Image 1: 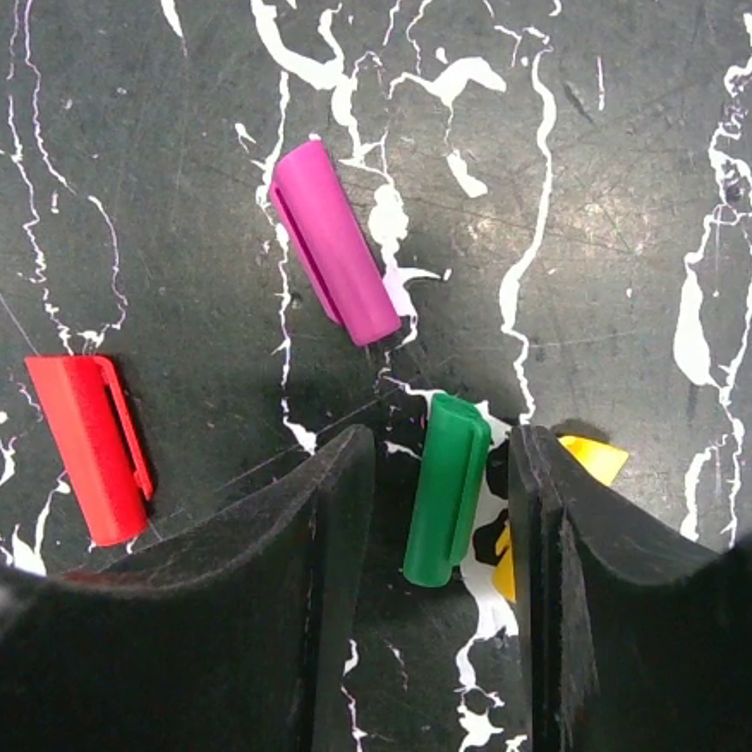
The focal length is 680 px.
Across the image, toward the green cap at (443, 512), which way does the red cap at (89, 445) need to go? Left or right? right
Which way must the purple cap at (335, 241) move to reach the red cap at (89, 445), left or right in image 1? left
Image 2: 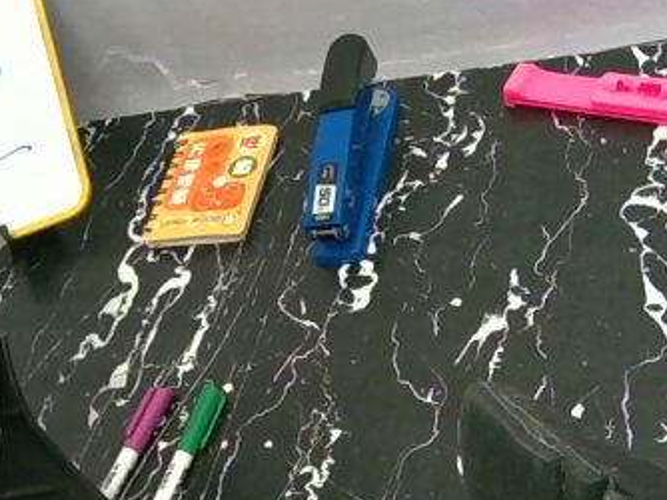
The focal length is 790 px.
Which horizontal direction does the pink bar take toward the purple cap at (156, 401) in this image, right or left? left
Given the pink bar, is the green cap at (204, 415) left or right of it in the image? left
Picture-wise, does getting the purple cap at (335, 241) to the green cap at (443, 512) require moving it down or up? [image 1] down
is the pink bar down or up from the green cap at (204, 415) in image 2 up
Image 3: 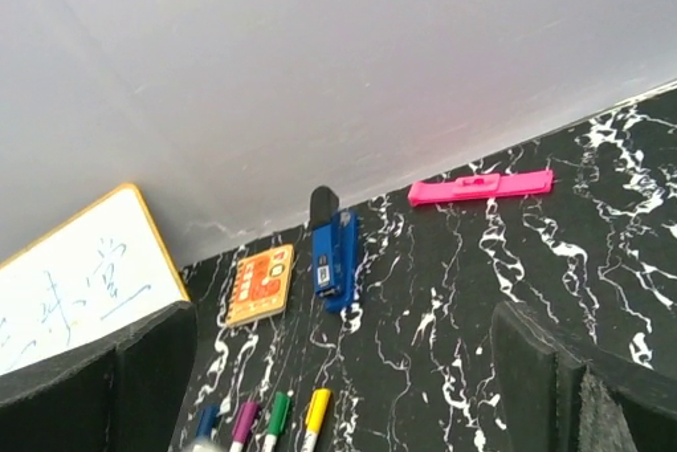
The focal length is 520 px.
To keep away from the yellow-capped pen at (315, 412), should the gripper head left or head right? right
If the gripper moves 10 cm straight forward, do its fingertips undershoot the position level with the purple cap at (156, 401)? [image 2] yes
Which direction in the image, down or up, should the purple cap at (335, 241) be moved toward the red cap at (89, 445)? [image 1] down
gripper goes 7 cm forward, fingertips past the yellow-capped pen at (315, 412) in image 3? no
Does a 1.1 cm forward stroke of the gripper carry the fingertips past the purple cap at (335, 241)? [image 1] no
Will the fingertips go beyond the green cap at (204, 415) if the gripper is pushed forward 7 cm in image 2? no
